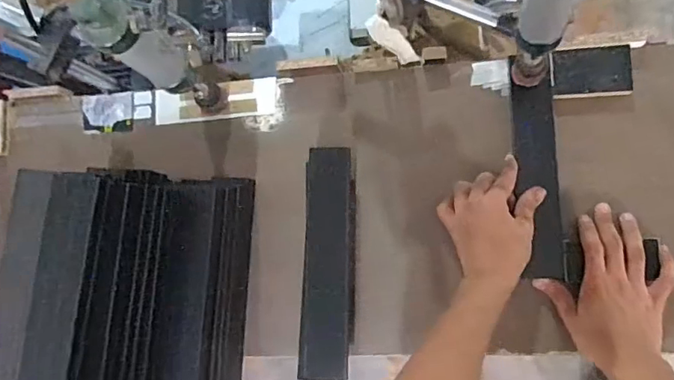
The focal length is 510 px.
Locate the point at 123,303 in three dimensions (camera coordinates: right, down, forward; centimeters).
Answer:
(-21.8, 11.7, 53.9)

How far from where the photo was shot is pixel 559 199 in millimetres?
627

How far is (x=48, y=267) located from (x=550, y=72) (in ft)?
1.972

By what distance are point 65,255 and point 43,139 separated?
0.409 metres

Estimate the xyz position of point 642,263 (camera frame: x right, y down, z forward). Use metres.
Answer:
(0.361, 0.087, 0.579)

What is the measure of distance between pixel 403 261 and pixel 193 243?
10.47 inches

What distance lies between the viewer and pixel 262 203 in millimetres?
719

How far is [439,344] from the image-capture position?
0.480m

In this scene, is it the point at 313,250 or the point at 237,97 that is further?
the point at 237,97

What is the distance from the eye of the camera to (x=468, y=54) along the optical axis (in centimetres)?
88.6

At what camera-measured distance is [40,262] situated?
0.514 m

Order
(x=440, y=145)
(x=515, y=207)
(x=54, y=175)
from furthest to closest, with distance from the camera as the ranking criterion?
(x=440, y=145) → (x=515, y=207) → (x=54, y=175)

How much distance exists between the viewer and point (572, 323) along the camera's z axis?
586 millimetres

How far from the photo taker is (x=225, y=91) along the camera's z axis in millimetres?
727

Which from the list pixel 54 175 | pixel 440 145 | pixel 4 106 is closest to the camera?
pixel 54 175

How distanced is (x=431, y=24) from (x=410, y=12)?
1.007 ft

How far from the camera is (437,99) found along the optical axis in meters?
0.697

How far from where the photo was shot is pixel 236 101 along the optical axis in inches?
28.91

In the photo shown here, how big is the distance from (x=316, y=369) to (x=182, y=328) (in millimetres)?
167

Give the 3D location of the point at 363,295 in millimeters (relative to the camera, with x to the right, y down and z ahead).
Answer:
(37, 140, 674)

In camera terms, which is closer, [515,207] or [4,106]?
[515,207]

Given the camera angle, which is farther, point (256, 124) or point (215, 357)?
point (256, 124)

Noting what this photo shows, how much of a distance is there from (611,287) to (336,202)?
13.43 inches
